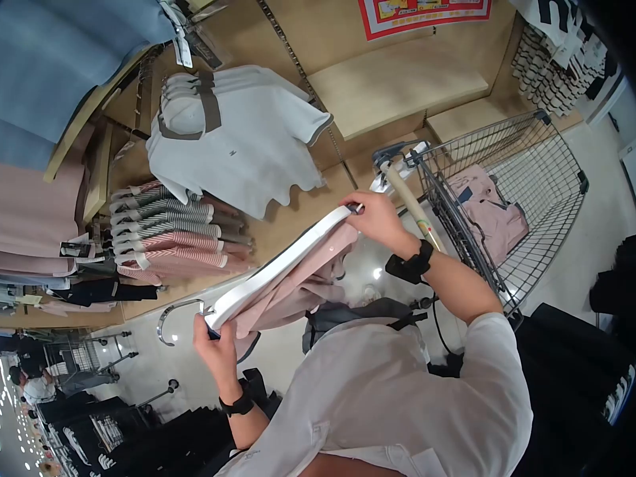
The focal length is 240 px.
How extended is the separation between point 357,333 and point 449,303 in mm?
194

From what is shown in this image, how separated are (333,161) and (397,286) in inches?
31.86

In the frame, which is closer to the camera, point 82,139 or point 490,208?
point 82,139

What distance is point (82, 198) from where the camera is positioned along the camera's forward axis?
0.427m

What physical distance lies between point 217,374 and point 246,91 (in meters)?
0.618

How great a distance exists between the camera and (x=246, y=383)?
368 mm

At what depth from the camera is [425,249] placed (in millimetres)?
368

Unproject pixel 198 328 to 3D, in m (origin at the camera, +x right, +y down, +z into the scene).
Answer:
(-0.184, 0.143, 0.330)

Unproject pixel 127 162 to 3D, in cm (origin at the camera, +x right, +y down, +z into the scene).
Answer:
(-76.2, -31.6, 72.7)

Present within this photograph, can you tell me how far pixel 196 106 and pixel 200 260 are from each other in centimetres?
55.5

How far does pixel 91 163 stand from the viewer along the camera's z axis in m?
0.463

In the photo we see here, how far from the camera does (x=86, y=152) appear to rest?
45.2cm

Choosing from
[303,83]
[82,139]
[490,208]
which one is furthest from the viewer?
[490,208]

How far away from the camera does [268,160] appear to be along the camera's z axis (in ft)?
2.690

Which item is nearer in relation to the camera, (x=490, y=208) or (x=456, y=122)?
(x=490, y=208)

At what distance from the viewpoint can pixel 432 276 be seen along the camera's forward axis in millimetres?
372

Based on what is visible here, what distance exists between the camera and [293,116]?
61.7cm

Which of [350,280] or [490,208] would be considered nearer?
[490,208]

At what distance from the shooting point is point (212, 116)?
51.5 cm

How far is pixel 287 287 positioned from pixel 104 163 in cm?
60.3

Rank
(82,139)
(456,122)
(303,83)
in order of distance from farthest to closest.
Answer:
(456,122), (303,83), (82,139)

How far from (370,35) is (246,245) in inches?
46.34

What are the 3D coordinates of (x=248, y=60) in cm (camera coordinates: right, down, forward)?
(-19.5, -55.4, 58.6)
